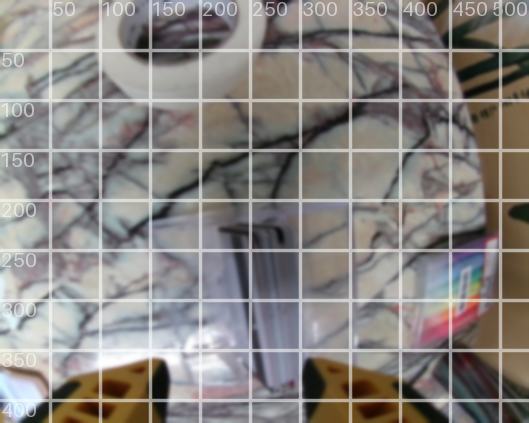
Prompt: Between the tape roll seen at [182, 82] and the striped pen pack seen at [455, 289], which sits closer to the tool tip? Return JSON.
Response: {"value": "tape roll"}

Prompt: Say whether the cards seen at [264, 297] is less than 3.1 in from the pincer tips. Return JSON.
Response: {"value": true}

